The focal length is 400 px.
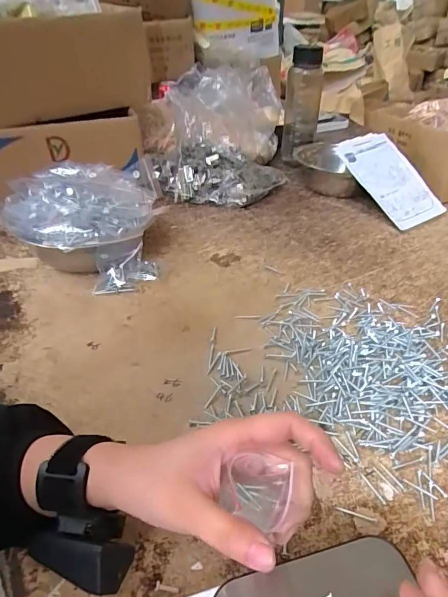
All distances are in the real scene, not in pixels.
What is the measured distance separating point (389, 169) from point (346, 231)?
0.199 m

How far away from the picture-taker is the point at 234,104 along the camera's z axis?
114.2 centimetres

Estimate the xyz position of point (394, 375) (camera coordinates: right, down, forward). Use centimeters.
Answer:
(19.4, 8.8, 43.6)

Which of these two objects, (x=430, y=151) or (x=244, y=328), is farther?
(x=430, y=151)

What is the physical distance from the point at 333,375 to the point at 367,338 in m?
0.081

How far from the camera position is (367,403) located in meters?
0.403

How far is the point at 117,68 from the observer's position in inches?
32.97

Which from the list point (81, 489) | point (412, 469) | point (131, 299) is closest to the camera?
point (81, 489)

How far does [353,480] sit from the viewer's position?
13.31 inches

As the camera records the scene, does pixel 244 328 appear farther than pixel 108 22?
No

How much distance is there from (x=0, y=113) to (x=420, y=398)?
3.359ft

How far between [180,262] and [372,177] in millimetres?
440

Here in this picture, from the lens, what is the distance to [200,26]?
1.486 metres

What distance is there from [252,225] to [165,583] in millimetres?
609

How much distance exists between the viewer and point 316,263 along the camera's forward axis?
0.656 metres

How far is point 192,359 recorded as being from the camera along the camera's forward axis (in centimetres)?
46.5

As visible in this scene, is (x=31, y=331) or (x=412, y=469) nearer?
(x=412, y=469)

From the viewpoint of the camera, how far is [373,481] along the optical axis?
1.104 ft

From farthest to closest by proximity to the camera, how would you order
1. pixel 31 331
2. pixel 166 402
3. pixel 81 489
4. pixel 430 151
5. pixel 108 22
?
pixel 430 151 → pixel 108 22 → pixel 31 331 → pixel 166 402 → pixel 81 489

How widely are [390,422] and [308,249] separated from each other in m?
0.372

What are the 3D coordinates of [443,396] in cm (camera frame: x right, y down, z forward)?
(23.8, 10.7, 41.2)

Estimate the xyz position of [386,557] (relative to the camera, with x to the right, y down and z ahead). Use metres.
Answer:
(0.114, 0.182, 0.256)

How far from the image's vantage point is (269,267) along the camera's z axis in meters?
0.640
